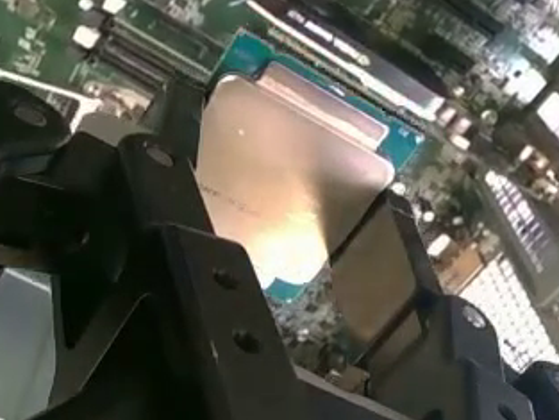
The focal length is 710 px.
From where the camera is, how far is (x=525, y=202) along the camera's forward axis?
327 millimetres

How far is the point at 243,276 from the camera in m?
0.090

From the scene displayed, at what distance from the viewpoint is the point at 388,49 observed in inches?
13.41

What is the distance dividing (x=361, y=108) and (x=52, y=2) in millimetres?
232

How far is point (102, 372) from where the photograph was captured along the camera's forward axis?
8.1 centimetres

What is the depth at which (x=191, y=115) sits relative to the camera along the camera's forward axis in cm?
13.4

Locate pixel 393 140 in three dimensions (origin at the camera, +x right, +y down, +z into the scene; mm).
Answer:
(23, -14, 145)

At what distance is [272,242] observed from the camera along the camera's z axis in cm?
15.3

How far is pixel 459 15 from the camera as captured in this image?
1.092ft

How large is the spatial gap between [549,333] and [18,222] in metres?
0.257

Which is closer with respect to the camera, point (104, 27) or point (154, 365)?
point (154, 365)

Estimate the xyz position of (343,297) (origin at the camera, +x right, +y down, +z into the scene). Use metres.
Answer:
(0.013, 0.018, 0.148)

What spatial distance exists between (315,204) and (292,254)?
0.013m

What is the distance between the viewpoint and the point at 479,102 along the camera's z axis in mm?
358

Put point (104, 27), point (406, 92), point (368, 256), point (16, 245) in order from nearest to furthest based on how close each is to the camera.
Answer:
1. point (16, 245)
2. point (368, 256)
3. point (406, 92)
4. point (104, 27)

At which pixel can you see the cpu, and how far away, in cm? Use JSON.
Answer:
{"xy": [290, 188], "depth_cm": 14.7}

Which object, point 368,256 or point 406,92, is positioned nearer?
point 368,256

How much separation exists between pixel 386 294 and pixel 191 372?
67 mm
